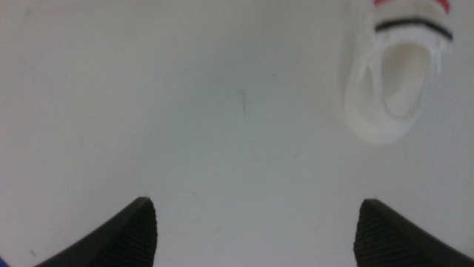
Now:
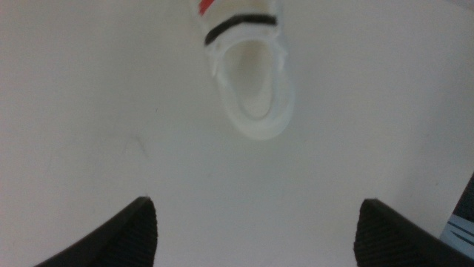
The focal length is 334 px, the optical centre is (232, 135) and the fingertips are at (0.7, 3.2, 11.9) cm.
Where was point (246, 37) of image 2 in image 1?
[418, 40]
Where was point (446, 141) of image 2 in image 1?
out of view
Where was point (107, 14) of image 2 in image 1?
out of view
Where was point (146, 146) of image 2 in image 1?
[248, 104]
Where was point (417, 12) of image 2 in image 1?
out of view
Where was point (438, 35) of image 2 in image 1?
out of view
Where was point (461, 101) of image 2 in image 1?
out of view
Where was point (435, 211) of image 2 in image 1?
out of view
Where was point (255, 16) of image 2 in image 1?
[435, 25]
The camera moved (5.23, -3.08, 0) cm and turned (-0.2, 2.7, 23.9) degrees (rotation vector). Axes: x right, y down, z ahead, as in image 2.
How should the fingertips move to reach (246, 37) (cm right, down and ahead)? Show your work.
In image 1: (418, 40)
Lens distortion: small
Corrected for the turn = (418, 40) rotated by (0.2, -2.7, -23.9) degrees = (346, -22)
Parallax in x = 346 − 246 = 100 px
Pixels from centre = 346 − 232 = 114 px
Depth = (focal length × move right − pixels from centre × move ahead) ÷ parallax = (334 × 5.23 − 114 × 0) ÷ 100 = (1746.82 − 0) ÷ 100 = 1746.82 ÷ 100 = 17.5 cm
Right of the camera = (x − centre x) × depth ÷ focal length = (246 − 232) × 17.5 ÷ 334 = 0.7 cm
Down from the camera = (y − centre y) × depth ÷ focal length = (37 − 135) × 17.5 ÷ 334 = -5.1 cm
Offset = (right, down, depth) − fingertips = (0.7, -5.1, 17.5) − (0.7, 3.2, 11.9) = (0.0, -8.3, 5.6) cm
Would the fingertips close on that exact spot? no
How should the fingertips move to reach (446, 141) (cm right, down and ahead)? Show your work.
In image 1: out of view, so can't triangulate
Estimated depth ≈ 21.4 cm
Right of the camera = (x − centre x) × depth ÷ focal length = (446 − 232) × 21.4 ÷ 334 = 13.7 cm
Down from the camera = (y − centre y) × depth ÷ focal length = (141 − 135) × 21.4 ÷ 334 = 0.4 cm
Offset = (right, down, depth) − fingertips = (13.7, 0.4, 21.4) − (0.7, 3.2, 11.9) = (13.0, -2.8, 9.5) cm
Would the fingertips close on that exact spot? no
